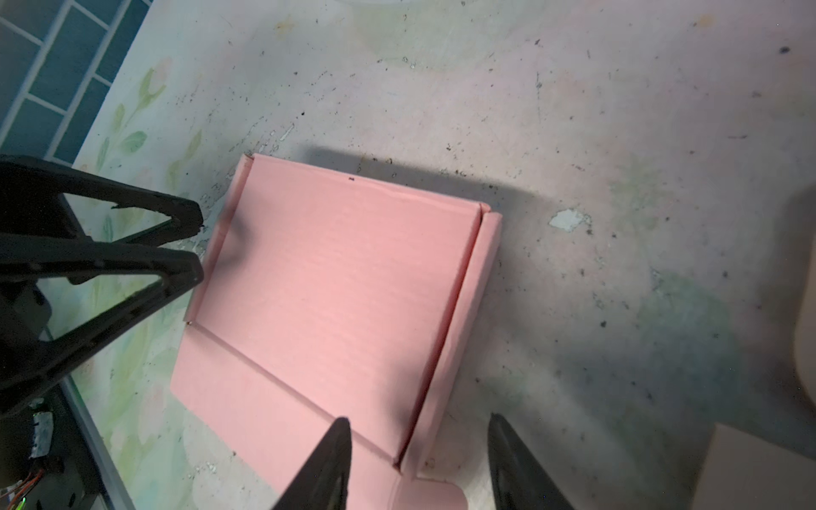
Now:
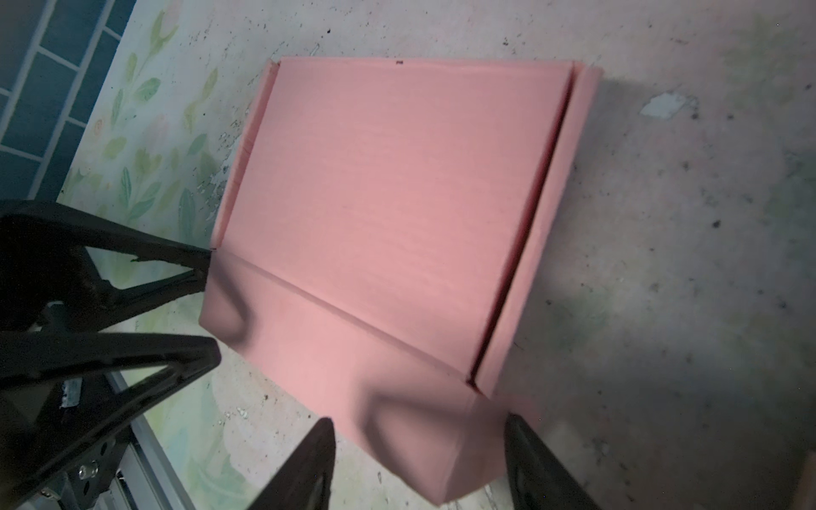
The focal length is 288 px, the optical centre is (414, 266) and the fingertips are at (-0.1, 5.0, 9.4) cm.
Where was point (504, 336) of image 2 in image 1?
[423, 427]
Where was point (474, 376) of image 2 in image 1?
[400, 460]
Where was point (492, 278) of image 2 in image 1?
[416, 377]
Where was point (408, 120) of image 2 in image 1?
[357, 230]
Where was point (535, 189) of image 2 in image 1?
[450, 306]
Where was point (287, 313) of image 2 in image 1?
[250, 389]
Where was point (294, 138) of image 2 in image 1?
[264, 229]
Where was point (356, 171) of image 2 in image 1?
[314, 268]
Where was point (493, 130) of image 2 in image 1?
[421, 250]
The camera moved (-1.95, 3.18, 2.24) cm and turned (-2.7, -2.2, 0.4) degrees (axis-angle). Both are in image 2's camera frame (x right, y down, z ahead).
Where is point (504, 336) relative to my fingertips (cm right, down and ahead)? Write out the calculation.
Same point in image 1: (423, 427)
Lens distortion: small, but non-square pixels can throw off triangulation
Depth: about 8.8 cm
Right of the camera: about 2.7 cm
Down from the camera: about 2.0 cm
From the fingertips = (right, down, depth) - fingertips = (2.7, 2.0, 8.8) - (-0.1, 5.0, 9.4) = (2.8, -3.0, -0.6) cm
If I closed now, would that point be between the fingertips? no
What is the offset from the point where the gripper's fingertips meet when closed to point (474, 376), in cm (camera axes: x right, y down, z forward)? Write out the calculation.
Same point in image 1: (400, 460)
Lens distortion: small, but non-square pixels can throw off triangulation
Depth: about 9.1 cm
Right of the camera: about 1.9 cm
Down from the camera: about 3.2 cm
From the fingertips = (right, down, depth) - fingertips = (1.9, 3.2, 9.1) - (-0.1, 5.0, 9.4) = (2.0, -1.8, -0.3) cm
If I closed now, would that point be between the fingertips? maybe
